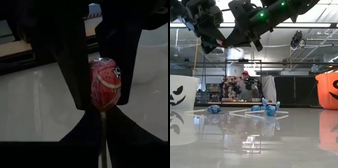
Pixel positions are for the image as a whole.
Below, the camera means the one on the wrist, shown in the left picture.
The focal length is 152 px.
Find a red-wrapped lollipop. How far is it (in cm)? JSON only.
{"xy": [104, 84], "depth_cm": 9.1}
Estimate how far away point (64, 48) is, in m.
0.09
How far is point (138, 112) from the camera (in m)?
0.32
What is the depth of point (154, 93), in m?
0.35
